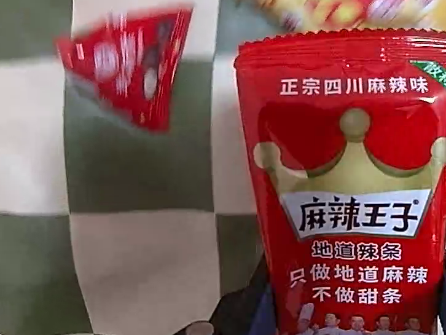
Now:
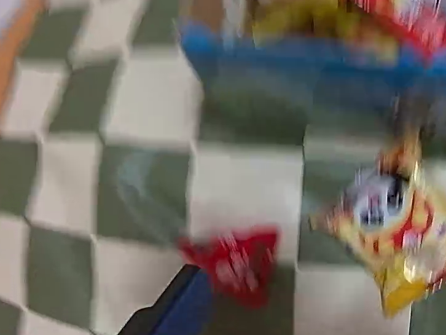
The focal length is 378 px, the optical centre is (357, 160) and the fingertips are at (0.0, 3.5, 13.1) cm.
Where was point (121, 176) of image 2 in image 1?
out of view
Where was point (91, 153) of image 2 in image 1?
out of view
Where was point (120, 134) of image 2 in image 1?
out of view
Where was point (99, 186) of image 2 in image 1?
out of view
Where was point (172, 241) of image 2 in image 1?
[48, 49]
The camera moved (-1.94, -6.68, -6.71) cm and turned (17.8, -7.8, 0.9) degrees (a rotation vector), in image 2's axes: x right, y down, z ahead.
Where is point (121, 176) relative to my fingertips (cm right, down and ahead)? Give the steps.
In image 1: out of view, so can't triangulate
Depth: about 23.7 cm
Right of the camera: about -17.3 cm
Down from the camera: about 1.1 cm
From the fingertips = (right, down, depth) - fingertips = (-17.3, 1.1, 23.7) - (0.0, 3.5, 13.1) = (-17.3, -2.4, 10.6) cm
Between the fingers? no
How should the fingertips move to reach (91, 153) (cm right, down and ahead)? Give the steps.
In image 1: out of view, so can't triangulate
Depth: about 23.7 cm
Right of the camera: about -20.4 cm
Down from the camera: about -0.5 cm
From the fingertips = (right, down, depth) - fingertips = (-20.4, -0.5, 23.7) - (0.0, 3.5, 13.1) = (-20.4, -4.0, 10.6) cm
Between the fingers? no
